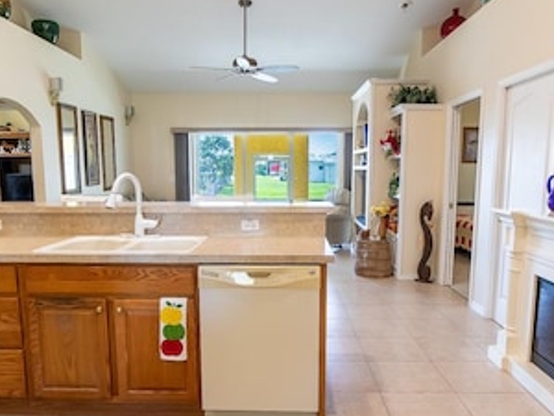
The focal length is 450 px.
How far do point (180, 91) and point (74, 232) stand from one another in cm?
558

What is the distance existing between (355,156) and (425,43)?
5.66 feet

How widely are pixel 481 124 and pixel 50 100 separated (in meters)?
4.68

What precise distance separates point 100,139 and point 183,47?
185 centimetres

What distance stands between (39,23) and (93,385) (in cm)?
468

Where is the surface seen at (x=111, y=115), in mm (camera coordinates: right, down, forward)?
(-2600, -1432, 7144)

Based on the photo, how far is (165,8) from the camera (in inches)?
214

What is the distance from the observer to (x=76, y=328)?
88.9 inches

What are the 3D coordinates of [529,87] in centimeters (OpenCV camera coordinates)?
(187, -88, 334)

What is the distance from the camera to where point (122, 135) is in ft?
25.3

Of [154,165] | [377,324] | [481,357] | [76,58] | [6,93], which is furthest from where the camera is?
[154,165]

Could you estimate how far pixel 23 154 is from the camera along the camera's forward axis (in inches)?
228

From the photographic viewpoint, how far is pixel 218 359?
87.1 inches

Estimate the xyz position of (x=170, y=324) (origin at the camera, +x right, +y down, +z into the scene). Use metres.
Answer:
(-0.53, 0.58, 2.21)

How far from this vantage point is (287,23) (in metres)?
5.71

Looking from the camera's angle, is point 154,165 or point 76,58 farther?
point 154,165

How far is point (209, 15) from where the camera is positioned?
558 centimetres

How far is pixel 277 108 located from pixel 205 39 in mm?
1939

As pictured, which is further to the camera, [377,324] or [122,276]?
[377,324]

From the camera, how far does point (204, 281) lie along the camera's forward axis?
217cm

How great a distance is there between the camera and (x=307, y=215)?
2.69m

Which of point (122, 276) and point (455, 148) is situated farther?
point (455, 148)

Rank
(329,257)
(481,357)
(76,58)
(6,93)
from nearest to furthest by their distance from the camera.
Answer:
1. (329,257)
2. (481,357)
3. (6,93)
4. (76,58)
